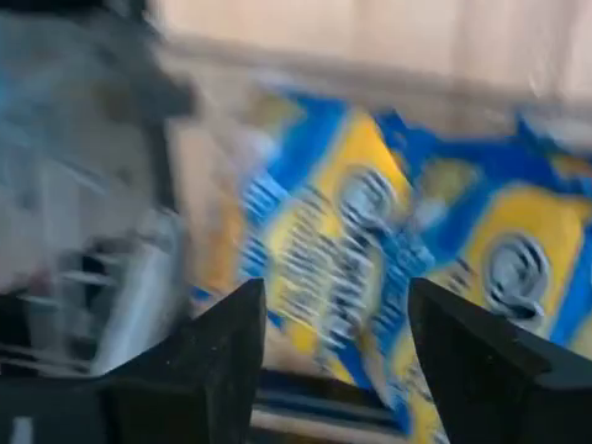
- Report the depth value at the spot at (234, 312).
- roughly 81 mm
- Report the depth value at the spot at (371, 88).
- roughly 177 mm
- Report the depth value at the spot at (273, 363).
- roughly 243 mm
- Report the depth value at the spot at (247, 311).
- roughly 83 mm
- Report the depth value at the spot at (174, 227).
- roughly 225 mm
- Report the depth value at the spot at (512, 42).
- roughly 158 mm
